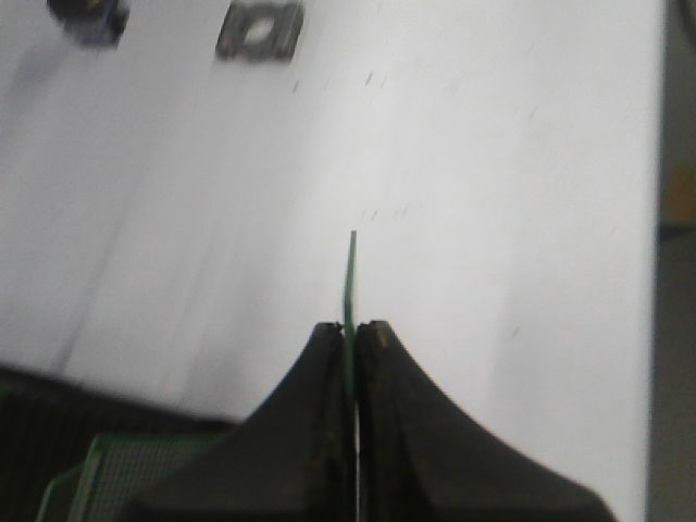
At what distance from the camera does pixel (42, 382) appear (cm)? 30.6 centimeters.
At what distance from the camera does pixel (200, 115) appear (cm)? 35.8 centimeters.
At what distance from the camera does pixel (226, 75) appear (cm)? 36.6 centimeters.
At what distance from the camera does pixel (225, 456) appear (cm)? 6.8 centimeters.
